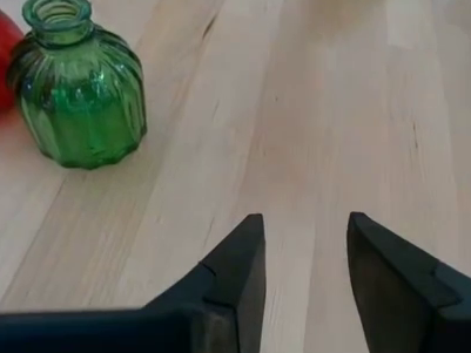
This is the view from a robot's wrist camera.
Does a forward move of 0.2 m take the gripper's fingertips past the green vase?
yes
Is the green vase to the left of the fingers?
yes
